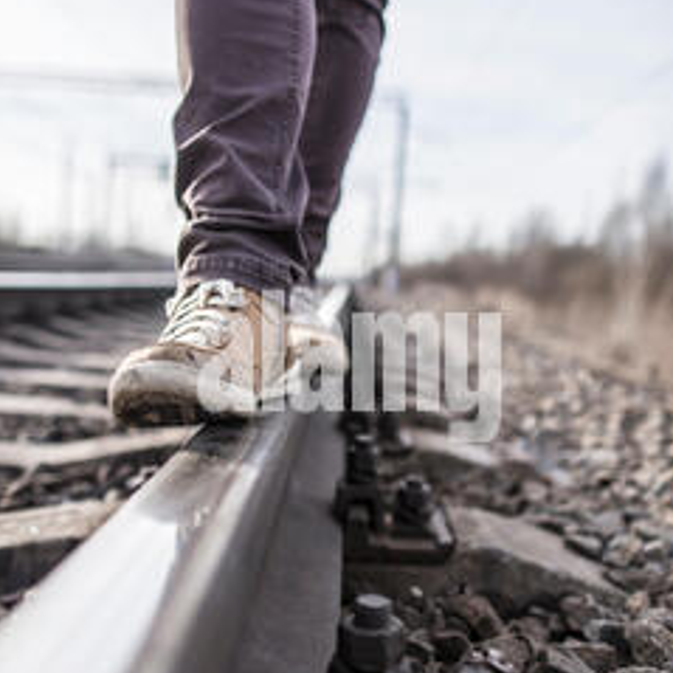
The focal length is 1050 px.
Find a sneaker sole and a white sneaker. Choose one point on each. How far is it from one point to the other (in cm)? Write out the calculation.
Sneaker sole: pixel (187, 395), depth ≈ 108.0 cm
White sneaker: pixel (206, 359), depth ≈ 109.6 cm
Offset across the image ≈ 4.2 cm
Depth offset = 109.6 − 108.0 = 1.6 cm
Distance = √(offset across the image² + depth offset²) = √(4.2² + 1.6²) = 4.5 cm
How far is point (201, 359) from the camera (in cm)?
109.1
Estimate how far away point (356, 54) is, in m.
1.553
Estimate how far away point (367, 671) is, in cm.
70.8
